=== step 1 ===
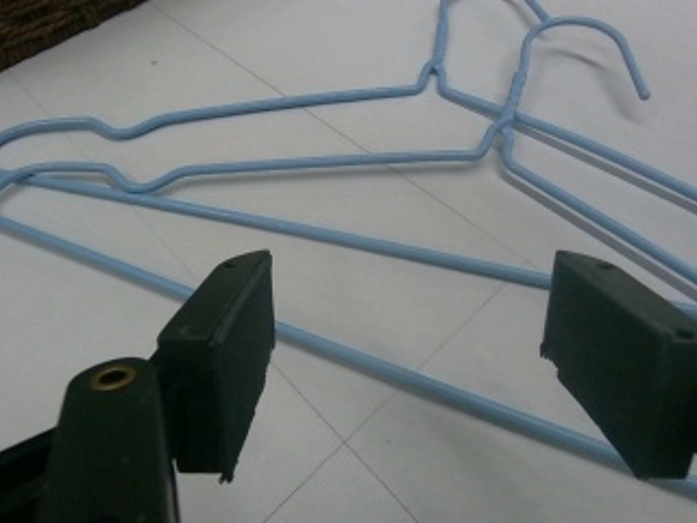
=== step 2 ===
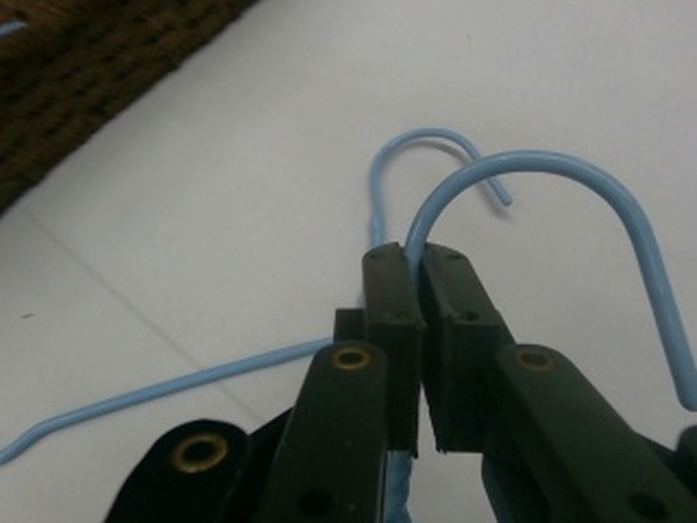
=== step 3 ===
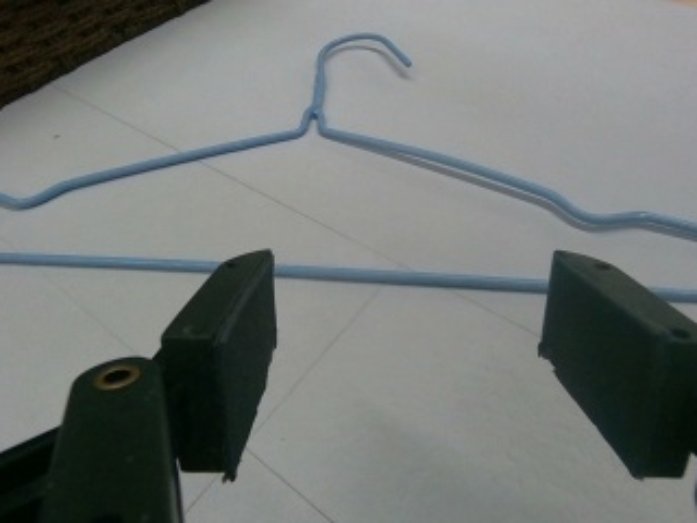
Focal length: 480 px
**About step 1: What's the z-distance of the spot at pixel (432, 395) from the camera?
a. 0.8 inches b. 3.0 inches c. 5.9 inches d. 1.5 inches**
c. 5.9 inches

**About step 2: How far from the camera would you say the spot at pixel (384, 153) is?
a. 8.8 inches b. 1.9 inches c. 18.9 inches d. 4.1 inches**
a. 8.8 inches

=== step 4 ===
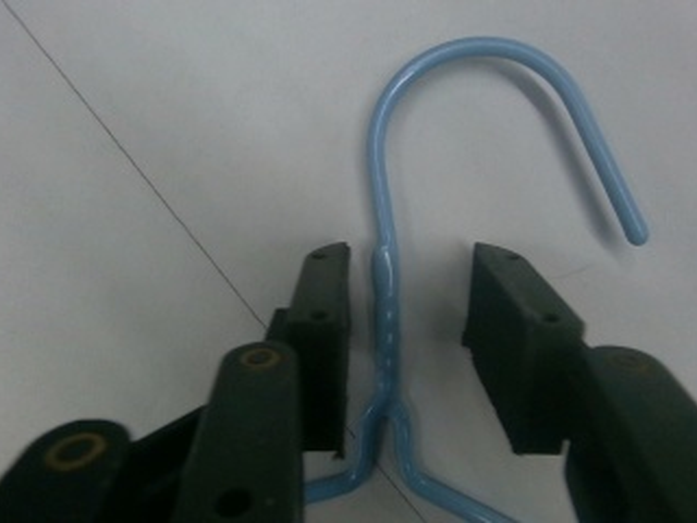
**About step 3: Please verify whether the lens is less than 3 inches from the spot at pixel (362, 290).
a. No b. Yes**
a. No

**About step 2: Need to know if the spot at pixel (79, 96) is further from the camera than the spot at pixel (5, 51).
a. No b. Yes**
b. Yes

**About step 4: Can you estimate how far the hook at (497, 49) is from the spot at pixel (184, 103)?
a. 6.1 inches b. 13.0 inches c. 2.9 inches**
c. 2.9 inches

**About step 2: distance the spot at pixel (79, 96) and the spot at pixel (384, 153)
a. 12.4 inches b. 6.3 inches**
b. 6.3 inches

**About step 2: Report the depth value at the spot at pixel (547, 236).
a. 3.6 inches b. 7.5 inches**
b. 7.5 inches

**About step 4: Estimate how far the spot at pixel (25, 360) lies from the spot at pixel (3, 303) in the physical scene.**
0.6 inches

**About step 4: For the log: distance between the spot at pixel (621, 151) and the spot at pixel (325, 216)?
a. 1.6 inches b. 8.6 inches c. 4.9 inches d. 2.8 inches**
d. 2.8 inches

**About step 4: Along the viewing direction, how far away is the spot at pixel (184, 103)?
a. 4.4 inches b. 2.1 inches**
a. 4.4 inches

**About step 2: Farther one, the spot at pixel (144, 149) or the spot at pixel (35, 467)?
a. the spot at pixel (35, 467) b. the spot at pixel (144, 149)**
b. the spot at pixel (144, 149)

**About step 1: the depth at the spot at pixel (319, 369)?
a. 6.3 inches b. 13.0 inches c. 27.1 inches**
a. 6.3 inches

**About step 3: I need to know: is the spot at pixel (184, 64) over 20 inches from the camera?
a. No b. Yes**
a. No

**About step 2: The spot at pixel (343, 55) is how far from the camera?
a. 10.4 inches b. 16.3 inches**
a. 10.4 inches

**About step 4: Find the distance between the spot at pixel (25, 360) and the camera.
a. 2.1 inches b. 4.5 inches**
b. 4.5 inches

